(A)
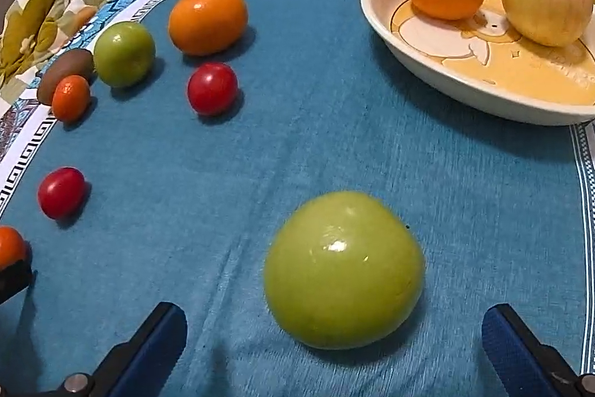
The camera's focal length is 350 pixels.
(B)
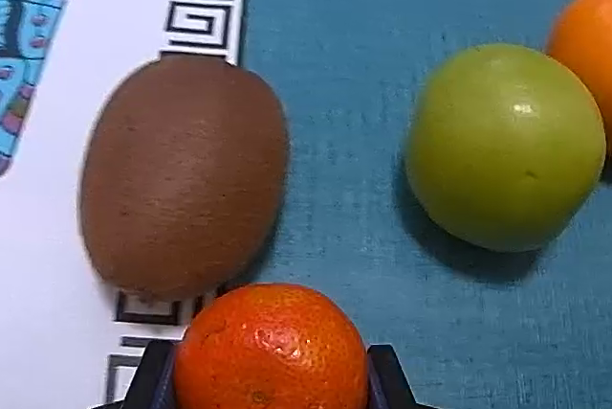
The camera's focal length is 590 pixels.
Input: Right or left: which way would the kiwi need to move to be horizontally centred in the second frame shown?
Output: right
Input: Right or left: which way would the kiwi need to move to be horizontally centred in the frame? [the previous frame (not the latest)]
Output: right
